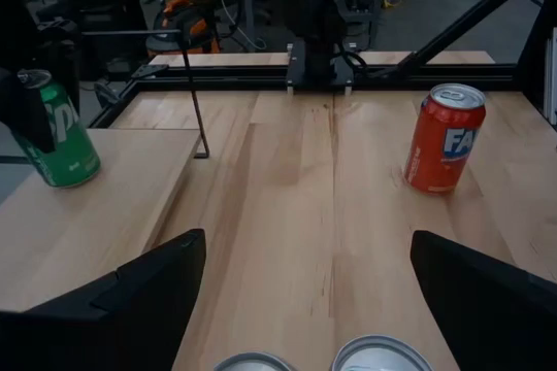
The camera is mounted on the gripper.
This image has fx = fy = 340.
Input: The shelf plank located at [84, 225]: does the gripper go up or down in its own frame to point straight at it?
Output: down
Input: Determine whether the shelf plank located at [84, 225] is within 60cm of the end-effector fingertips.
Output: yep
